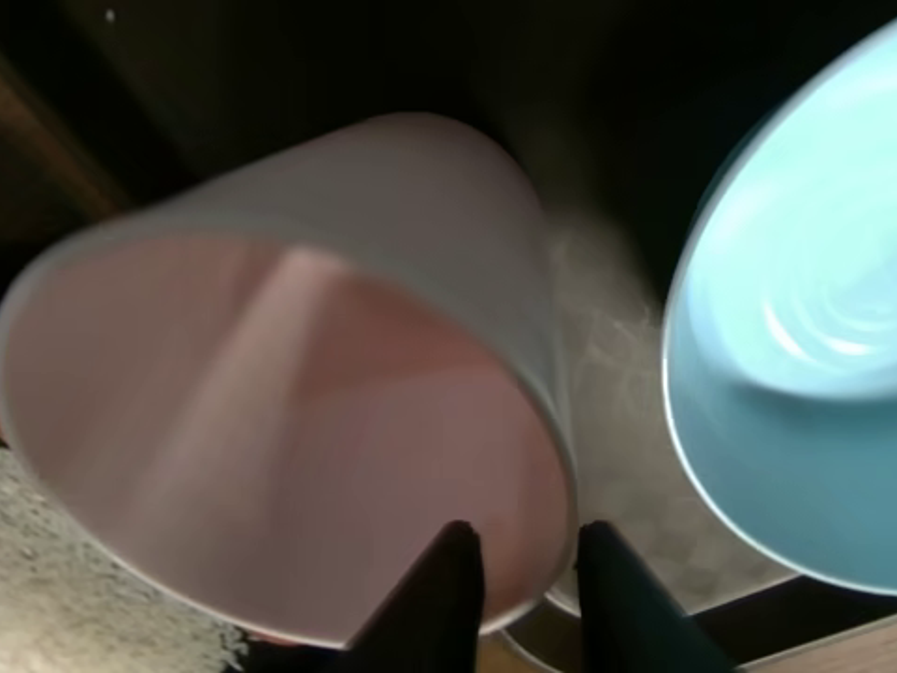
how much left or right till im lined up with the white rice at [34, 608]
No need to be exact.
18 cm to the left, approximately.
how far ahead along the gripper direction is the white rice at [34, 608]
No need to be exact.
8 cm forward.
